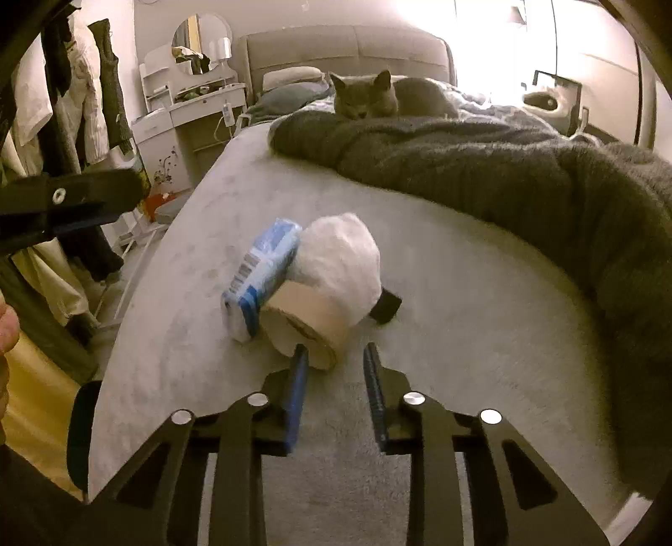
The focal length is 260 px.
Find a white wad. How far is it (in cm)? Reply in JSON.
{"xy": [340, 256], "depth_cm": 13.2}
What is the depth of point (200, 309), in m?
0.186
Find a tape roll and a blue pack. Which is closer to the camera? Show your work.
Tape roll: pixel (303, 324), depth ≈ 11.4 cm
Blue pack: pixel (261, 273), depth ≈ 13.6 cm
Compare the depths: 11.4 < 13.6
Answer: tape roll
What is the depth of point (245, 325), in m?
0.139
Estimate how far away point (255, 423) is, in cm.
6.7
